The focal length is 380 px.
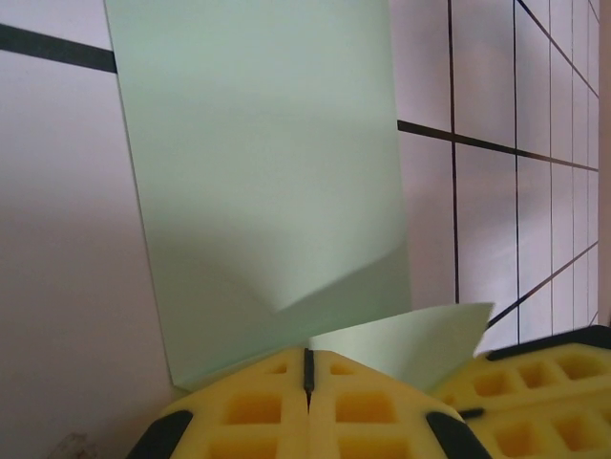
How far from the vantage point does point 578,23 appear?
401mm

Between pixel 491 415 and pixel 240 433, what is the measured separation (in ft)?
0.24

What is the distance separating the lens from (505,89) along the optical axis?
9.01 inches

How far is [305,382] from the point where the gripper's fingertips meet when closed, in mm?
20

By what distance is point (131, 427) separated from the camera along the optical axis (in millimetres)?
72

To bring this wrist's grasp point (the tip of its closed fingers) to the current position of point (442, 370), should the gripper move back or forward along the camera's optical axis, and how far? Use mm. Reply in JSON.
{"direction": "forward", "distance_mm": 25}

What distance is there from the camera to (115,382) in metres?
0.07

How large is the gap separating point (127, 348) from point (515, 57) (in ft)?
0.91

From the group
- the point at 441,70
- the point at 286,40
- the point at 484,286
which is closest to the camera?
the point at 286,40

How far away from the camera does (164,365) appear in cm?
7.6

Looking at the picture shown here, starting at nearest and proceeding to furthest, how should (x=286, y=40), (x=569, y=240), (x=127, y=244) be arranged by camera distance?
1. (x=127, y=244)
2. (x=286, y=40)
3. (x=569, y=240)

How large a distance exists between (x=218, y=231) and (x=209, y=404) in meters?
0.04

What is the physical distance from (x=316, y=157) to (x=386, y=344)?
0.06 meters

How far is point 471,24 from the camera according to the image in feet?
0.62

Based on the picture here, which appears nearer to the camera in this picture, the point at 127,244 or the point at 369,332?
the point at 127,244

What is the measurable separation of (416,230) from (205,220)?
9.5 centimetres

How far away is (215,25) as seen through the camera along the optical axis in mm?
84

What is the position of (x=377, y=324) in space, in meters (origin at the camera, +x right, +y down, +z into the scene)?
(0.022, 0.028, 0.112)

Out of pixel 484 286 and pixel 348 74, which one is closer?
pixel 348 74

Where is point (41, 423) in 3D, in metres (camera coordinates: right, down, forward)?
(-0.043, 0.031, 0.061)

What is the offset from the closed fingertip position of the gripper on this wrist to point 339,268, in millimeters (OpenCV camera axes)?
(10, -23, 22)

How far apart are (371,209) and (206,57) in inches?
2.79

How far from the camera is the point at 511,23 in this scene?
0.24 metres

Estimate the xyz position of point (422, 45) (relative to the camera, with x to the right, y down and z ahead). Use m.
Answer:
(0.048, -0.076, 0.153)

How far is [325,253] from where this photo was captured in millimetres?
111

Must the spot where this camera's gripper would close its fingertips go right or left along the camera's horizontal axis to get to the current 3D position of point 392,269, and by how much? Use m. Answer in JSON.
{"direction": "right", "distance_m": 0.031}
